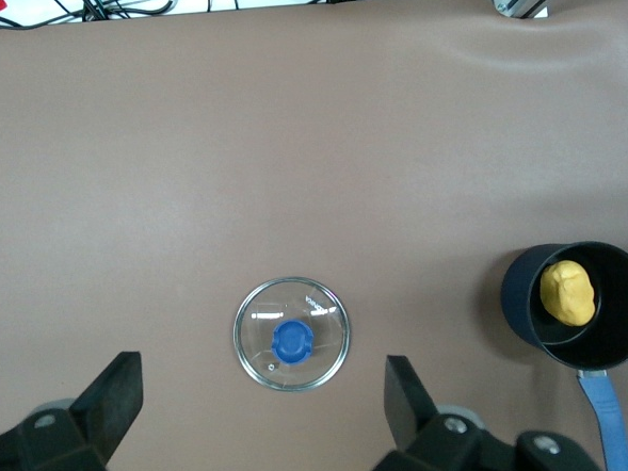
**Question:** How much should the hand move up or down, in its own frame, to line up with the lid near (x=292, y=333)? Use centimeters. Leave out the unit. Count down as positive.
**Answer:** 12.6

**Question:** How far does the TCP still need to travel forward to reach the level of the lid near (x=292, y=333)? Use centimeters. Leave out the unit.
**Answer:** 40.1

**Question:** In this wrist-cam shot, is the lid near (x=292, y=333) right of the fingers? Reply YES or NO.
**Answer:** YES

